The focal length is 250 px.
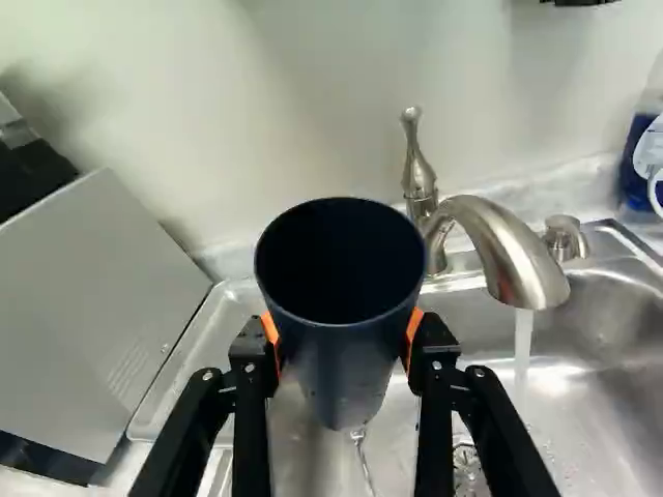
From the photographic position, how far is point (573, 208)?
16.93 inches

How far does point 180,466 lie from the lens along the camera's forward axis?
0.086 meters

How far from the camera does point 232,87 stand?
0.377 metres

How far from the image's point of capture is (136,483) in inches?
3.08

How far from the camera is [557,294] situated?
0.167 meters

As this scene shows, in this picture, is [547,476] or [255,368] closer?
[547,476]

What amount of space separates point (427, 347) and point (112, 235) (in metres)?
0.496

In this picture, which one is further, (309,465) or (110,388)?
(309,465)

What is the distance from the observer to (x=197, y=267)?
0.543 m

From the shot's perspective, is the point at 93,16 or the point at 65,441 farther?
the point at 93,16

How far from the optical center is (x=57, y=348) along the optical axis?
0.305 metres

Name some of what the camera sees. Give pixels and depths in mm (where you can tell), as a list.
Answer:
- cup [343, 361]
- faucet [503, 250]: 187 mm

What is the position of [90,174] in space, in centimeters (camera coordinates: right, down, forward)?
(-39.3, -13.3, 38.0)

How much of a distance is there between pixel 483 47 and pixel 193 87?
425 mm

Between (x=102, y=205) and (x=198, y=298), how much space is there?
0.235 m

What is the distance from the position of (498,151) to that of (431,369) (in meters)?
0.434

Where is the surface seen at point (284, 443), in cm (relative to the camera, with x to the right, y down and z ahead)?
(-8.6, 28.0, 37.3)

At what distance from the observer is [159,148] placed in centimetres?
44.8
